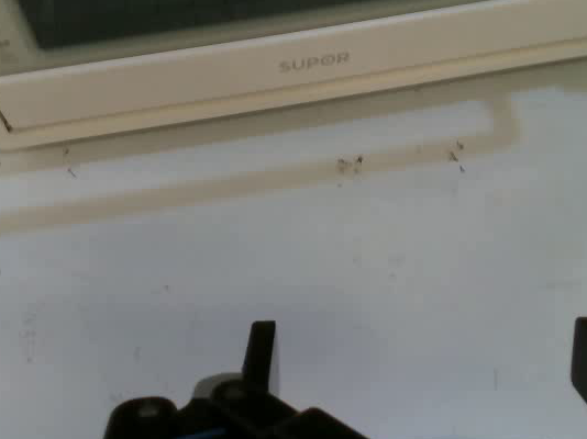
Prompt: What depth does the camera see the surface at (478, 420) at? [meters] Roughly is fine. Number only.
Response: 0.35

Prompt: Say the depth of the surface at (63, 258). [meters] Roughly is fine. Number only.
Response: 0.42

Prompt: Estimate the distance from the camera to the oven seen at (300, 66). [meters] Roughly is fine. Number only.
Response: 0.43

